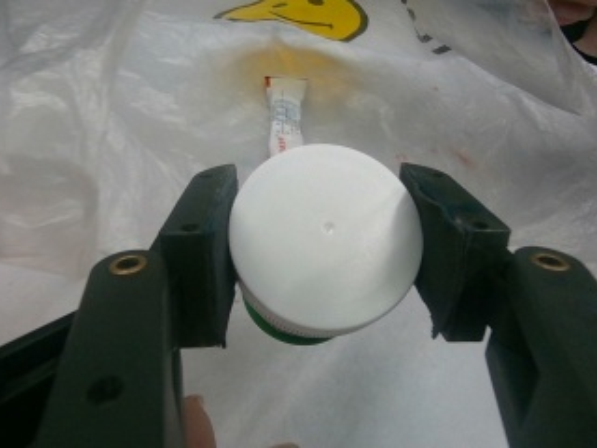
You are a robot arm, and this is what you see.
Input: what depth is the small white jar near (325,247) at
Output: 9.2 cm
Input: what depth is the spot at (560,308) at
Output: 6.1 cm
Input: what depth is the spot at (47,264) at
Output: 19.4 cm
